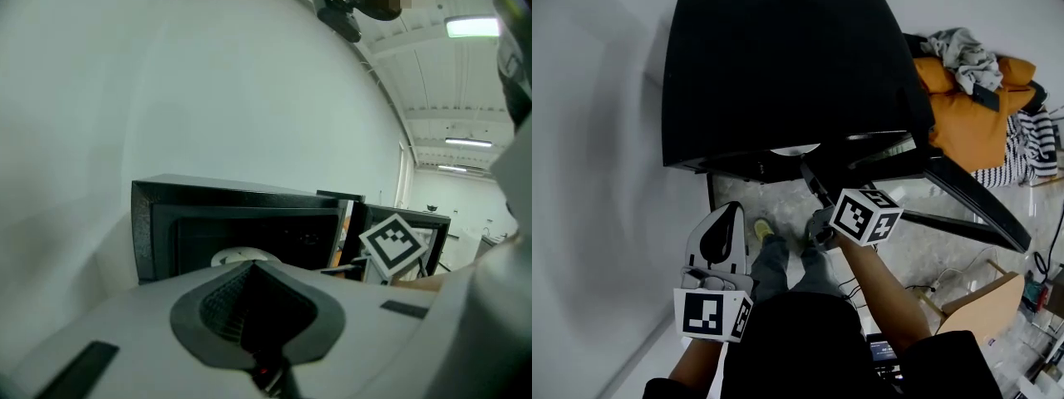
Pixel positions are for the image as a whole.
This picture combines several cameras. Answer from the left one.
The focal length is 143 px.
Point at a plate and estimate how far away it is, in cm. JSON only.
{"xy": [241, 256], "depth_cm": 29.3}
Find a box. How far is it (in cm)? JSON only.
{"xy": [234, 226], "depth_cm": 51.2}
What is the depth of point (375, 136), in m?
1.414
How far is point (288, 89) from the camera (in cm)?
75.1
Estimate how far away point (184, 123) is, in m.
0.533
